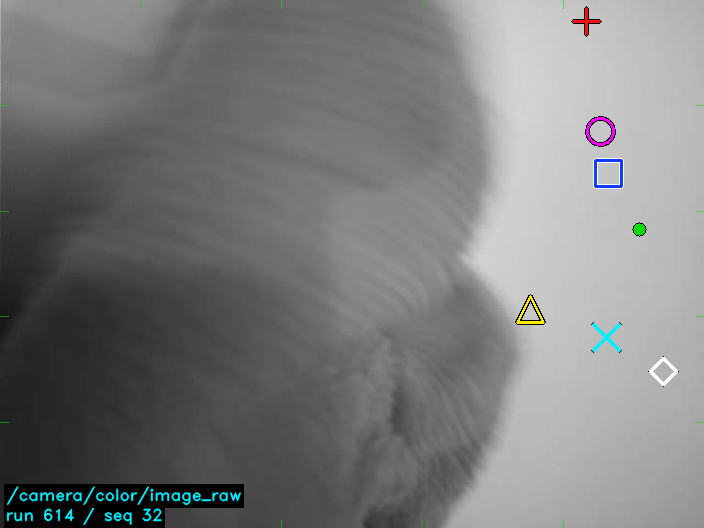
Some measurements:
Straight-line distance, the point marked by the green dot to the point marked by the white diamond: 0.101m.
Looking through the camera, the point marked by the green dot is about 0.182m away.
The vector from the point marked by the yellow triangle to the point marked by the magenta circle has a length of 0.057m.
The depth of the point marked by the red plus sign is 0.133m.
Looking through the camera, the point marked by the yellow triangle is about 0.155m away.
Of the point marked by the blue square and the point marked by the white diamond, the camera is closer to the point marked by the blue square.
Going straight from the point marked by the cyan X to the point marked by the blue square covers 0.068m.
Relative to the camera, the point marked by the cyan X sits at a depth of 0.193m.
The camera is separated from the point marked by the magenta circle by 0.149m.
